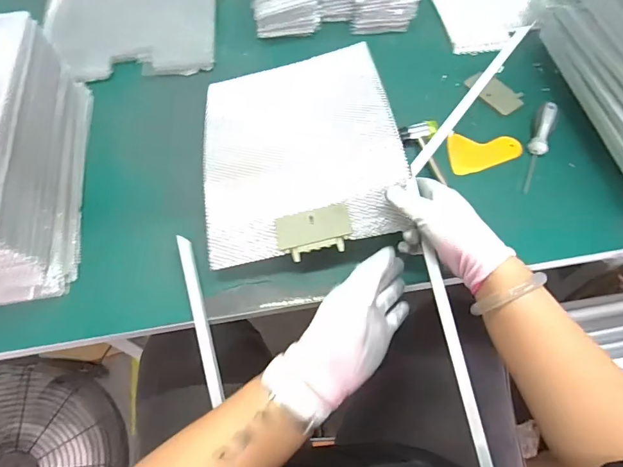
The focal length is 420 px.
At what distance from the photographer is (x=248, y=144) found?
563 millimetres

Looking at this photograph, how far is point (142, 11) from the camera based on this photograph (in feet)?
2.368

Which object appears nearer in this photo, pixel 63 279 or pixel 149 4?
pixel 63 279

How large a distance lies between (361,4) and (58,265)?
1.847 feet

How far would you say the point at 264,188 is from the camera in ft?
1.746

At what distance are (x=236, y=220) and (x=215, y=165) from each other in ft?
0.280

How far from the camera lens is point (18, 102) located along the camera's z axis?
1.583ft

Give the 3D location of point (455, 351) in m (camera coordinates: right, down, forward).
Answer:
(0.149, 0.122, 0.440)

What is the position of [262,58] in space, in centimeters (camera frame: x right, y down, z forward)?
(-8.0, -28.5, 69.1)

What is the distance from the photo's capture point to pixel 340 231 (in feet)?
1.604

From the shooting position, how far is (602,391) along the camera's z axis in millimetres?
354

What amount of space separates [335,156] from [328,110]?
82mm

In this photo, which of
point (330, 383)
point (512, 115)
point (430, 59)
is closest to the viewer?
point (330, 383)

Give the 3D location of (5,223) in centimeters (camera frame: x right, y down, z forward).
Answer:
(-30.2, -1.0, 42.2)

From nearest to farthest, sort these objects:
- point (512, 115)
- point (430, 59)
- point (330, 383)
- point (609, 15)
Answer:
point (330, 383)
point (609, 15)
point (512, 115)
point (430, 59)

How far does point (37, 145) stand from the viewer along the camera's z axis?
1.671 feet

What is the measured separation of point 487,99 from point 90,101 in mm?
607

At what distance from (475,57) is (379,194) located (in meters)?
0.339

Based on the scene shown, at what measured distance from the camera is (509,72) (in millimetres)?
651

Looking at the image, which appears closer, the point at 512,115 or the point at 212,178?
the point at 212,178

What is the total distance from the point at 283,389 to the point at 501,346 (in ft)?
0.713

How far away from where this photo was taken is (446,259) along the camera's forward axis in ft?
1.443

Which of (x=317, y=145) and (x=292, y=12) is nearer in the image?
(x=317, y=145)
